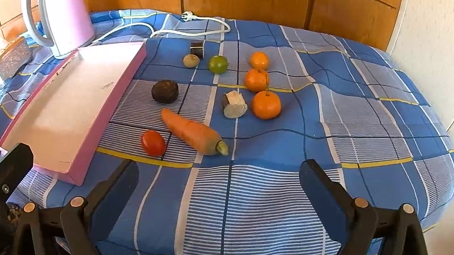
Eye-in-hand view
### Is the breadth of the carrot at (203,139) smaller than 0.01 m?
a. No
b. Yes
a

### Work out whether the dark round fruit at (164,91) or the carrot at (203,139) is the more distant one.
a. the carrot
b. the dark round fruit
b

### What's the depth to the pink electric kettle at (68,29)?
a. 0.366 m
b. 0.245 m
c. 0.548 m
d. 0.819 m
a

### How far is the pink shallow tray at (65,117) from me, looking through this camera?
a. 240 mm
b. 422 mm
a

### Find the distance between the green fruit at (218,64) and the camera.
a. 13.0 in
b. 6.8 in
a

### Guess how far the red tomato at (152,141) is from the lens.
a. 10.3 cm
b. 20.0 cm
b

